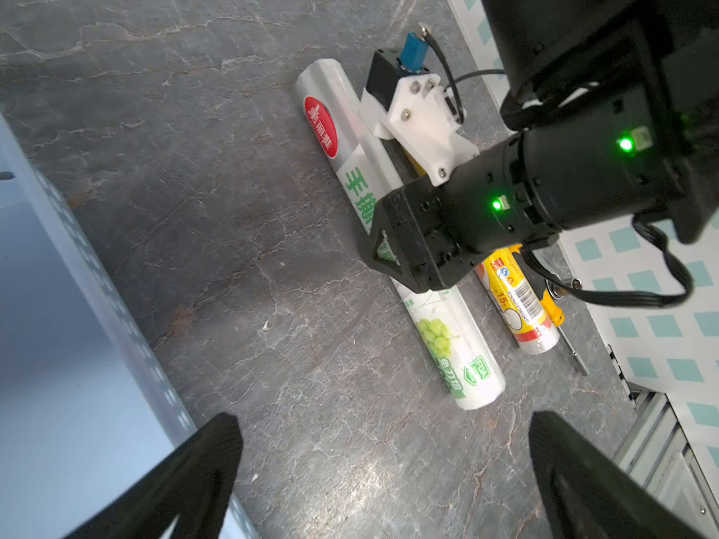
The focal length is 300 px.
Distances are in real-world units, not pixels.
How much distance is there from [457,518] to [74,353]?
0.30 metres

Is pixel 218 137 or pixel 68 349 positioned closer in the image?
pixel 68 349

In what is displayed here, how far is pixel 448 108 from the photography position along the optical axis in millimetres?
200

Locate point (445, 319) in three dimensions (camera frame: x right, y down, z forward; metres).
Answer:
(0.074, 0.039, 0.252)

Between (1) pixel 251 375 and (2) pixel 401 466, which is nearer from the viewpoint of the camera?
(1) pixel 251 375

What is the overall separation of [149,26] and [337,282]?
9.73 inches

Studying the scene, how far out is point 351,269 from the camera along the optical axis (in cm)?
27.1

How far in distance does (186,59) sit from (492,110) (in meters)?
0.36

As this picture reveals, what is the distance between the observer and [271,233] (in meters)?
0.25

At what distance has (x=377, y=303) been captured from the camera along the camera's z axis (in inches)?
10.72

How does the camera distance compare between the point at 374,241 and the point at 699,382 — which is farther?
the point at 699,382

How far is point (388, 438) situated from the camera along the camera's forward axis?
250mm

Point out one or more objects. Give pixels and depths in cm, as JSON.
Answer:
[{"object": "yellow-handled screwdriver", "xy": [557, 308], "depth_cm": 32.4}, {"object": "yellow roll", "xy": [519, 308], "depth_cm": 29.2}]

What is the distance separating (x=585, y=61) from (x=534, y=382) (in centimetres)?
30.0

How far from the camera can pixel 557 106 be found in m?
0.14

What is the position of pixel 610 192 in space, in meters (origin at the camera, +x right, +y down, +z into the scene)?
(0.107, -0.031, 0.121)

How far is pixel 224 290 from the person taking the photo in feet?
0.75

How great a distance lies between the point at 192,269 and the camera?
225mm
